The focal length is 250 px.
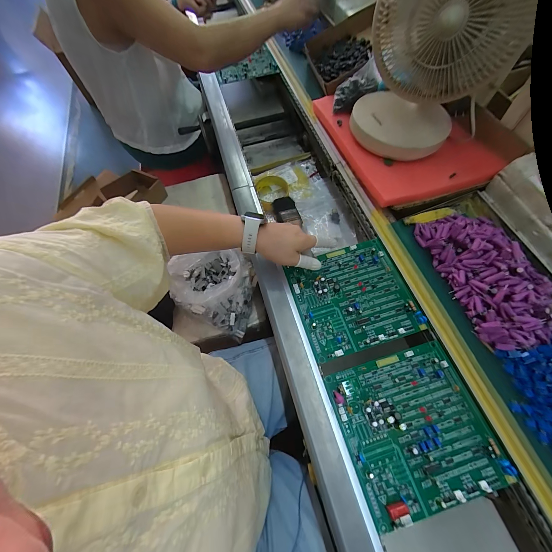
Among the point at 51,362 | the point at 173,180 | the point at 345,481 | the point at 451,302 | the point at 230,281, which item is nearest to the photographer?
the point at 51,362

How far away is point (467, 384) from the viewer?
1.175 feet

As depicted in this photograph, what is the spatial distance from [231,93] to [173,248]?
0.658 metres

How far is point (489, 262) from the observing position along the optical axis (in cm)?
38.5

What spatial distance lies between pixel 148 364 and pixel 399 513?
1.085 ft

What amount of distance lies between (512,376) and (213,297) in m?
0.505

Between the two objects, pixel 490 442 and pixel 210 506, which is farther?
pixel 490 442

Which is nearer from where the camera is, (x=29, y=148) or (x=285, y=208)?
(x=285, y=208)

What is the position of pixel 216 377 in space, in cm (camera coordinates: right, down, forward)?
(-11.5, 19.8, 48.8)

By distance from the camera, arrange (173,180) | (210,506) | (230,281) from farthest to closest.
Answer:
(173,180) → (230,281) → (210,506)

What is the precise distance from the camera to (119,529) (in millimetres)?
169

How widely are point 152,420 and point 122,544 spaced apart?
74 mm

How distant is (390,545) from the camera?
37.2 cm

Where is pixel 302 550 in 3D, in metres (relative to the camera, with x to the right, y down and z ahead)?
(0.041, 0.427, 0.388)

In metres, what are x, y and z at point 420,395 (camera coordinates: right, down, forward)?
(0.204, 0.168, 0.352)

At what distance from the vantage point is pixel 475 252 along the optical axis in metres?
0.394

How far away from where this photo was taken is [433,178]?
47.3cm

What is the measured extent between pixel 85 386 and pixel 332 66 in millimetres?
831

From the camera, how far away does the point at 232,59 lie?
0.605 metres

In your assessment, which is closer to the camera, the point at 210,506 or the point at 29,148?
the point at 210,506

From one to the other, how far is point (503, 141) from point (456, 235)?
23.1cm

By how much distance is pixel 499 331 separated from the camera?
356 mm

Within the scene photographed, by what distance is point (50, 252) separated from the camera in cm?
22.9
